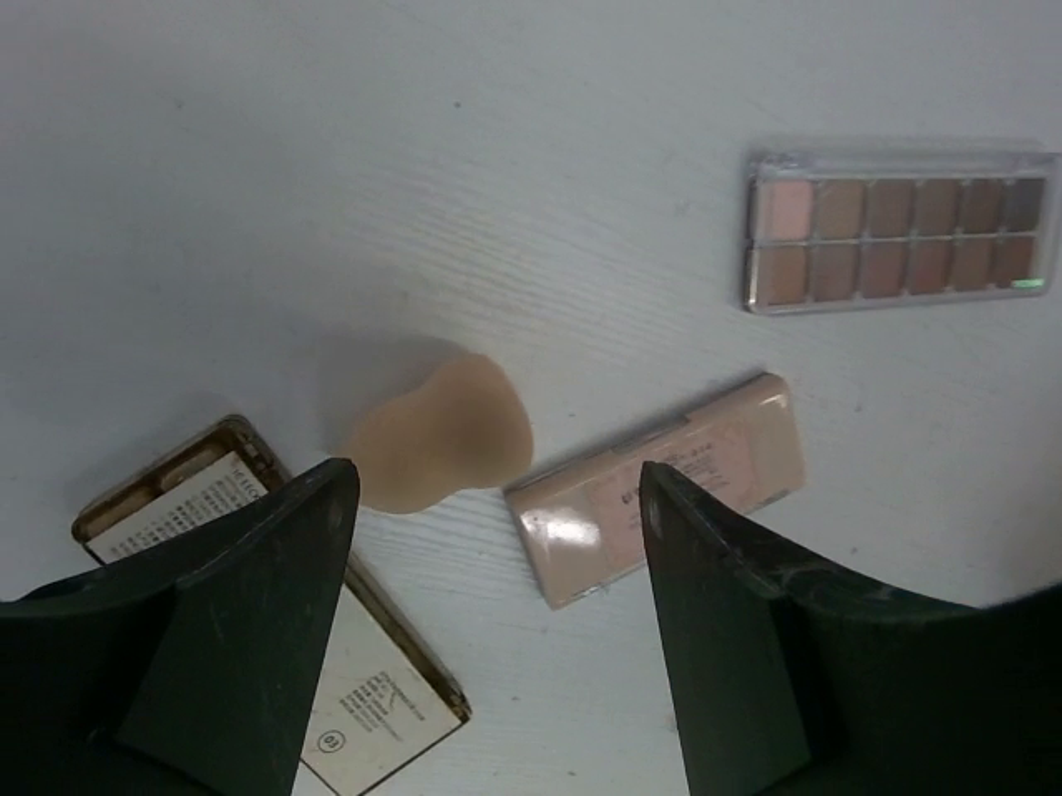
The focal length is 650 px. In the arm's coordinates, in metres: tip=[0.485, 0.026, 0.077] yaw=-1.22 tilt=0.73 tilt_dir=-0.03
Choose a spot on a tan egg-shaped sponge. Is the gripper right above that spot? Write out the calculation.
Tan egg-shaped sponge: at (452, 435)
Spot straight below the gripper: (468, 447)
Gap right in the picture ≈ -0.004 m
Gap up in the picture ≈ 0.004 m
Picture right, in the arm's axes = (cos(yaw), sin(yaw)) = (cos(-1.22), sin(-1.22)) = (0.344, -0.939)
Picture up, in the arm's axes = (-sin(yaw), cos(yaw)) = (0.939, 0.344)
Move = gap right * picture right + gap up * picture up = -0.004 * (0.344, -0.939) + 0.004 * (0.939, 0.344) = (0.002, 0.005) m
Goal = tip + move = (0.485, 0.026) + (0.002, 0.005) = (0.487, 0.031) m
Length of the move = sqrt(0.002^2 + 0.005^2) = 0.005 m
Lined up (within 0.02 m)? 0.005 < 0.02, so yes
